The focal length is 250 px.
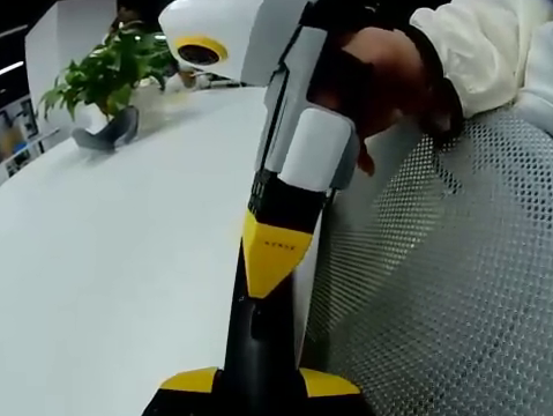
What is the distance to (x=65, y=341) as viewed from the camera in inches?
4.21

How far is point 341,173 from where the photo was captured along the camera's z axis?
0.094 meters

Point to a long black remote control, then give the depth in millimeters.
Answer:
[252,343], 100 millimeters

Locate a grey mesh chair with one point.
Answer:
(480, 298)

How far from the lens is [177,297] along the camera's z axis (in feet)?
0.497

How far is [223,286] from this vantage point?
6.39 inches

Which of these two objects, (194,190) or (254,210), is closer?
(254,210)

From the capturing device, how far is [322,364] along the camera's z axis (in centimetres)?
11.7

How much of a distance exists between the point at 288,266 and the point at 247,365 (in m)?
0.050

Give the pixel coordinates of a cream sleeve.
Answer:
(505,30)

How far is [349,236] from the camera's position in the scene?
7.04 inches

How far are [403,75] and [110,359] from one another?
0.748 feet

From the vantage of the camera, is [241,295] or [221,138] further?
[221,138]

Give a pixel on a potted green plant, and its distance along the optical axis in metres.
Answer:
(111, 72), 0.411 metres

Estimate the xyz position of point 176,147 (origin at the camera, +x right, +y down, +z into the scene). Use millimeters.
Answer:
(-183, -118, 418)

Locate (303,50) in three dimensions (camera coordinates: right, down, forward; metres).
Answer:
(0.011, -0.060, 0.077)

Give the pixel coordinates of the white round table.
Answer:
(88, 273)

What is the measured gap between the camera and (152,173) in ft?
1.062

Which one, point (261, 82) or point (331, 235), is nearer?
point (261, 82)

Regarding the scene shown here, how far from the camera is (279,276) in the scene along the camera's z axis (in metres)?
0.110

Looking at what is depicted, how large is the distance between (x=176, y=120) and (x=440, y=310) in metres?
0.707
